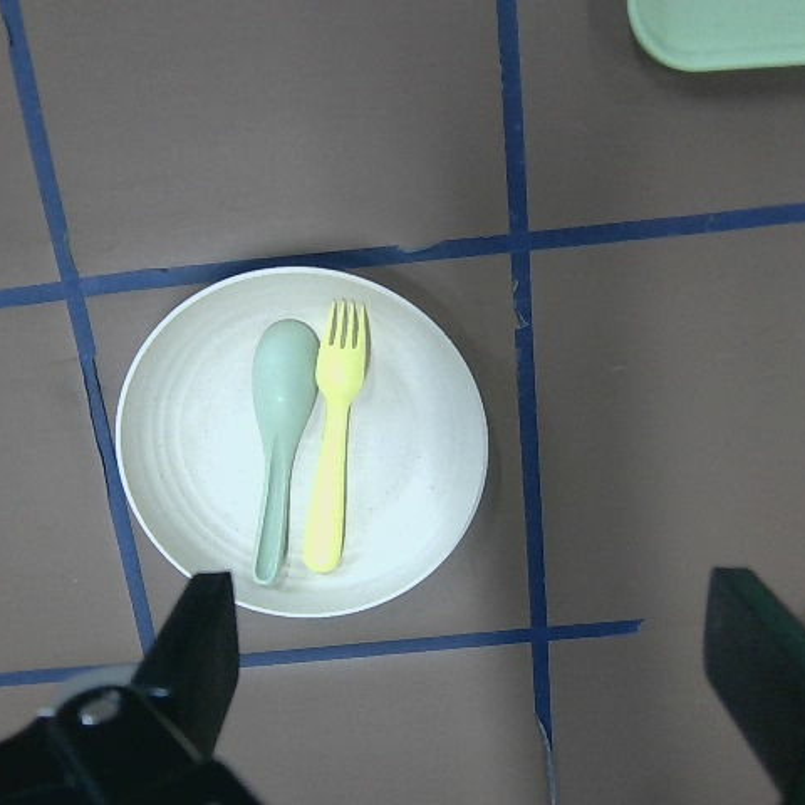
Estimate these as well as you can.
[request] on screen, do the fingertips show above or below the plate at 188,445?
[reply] Below
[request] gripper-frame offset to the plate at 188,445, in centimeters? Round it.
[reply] Left 15 centimeters, down 5 centimeters and forward 28 centimeters
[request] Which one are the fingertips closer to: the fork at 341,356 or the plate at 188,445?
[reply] The fork
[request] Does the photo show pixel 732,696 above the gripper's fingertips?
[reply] No
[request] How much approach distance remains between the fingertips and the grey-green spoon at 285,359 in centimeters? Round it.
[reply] Roughly 26 centimeters
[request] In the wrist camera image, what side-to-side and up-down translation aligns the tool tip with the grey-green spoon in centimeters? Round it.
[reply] Left 8 centimeters and up 1 centimeter
